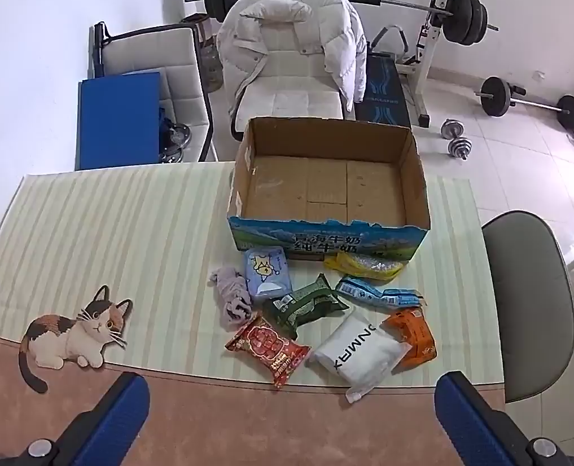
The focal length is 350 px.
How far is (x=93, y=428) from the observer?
7.6 cm

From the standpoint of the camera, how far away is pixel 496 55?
6.093 feet

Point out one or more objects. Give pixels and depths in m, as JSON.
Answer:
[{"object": "white plastic pouch", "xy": [360, 354], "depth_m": 0.531}, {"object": "dark green packet", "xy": [303, 309], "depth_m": 0.572}, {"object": "orange packet", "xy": [413, 337], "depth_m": 0.534}, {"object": "open cardboard box", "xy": [329, 236], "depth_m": 0.562}, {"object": "pink-and-striped cat-print tablecloth", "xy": [64, 238], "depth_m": 0.651}, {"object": "red crinkly snack bag", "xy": [270, 348], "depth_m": 0.536}]

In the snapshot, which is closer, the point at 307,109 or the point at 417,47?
the point at 307,109

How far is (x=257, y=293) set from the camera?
0.569 m

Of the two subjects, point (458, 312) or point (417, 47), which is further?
point (417, 47)

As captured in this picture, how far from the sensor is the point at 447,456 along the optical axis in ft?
1.430

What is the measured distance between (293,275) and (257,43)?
1041 mm

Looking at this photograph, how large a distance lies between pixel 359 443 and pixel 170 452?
0.303m

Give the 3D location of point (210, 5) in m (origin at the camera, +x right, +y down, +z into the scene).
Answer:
(-0.370, -1.119, 1.401)

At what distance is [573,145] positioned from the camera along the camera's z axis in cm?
191.3

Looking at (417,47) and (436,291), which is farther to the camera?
(417,47)

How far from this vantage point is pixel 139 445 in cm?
44.8

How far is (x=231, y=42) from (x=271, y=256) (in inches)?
40.23

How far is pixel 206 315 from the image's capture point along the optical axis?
22.38 inches

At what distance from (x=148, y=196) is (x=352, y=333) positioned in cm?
49.7

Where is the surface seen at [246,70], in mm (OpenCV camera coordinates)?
(-166, -674, 1315)

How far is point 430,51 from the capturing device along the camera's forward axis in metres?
1.707
